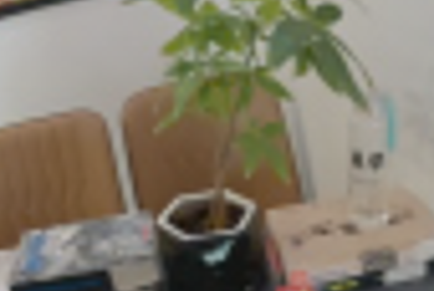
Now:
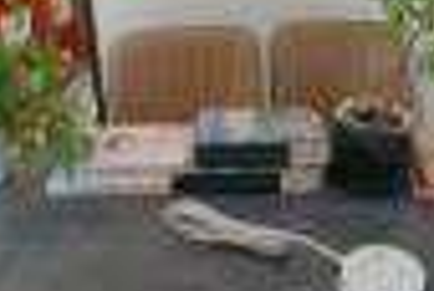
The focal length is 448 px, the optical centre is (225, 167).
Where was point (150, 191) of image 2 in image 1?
out of view
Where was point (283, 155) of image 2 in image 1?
[104, 283]
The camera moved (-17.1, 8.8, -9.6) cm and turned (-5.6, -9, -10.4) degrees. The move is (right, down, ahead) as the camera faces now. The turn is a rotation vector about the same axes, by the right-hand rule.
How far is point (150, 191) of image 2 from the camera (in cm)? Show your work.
In image 1: out of view, so can't triangulate
Estimated depth ≈ 70.0 cm
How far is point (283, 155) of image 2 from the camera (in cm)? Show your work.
In image 1: (104, 283)
Lens distortion: too large to triangulate
Estimated depth ≈ 66.9 cm
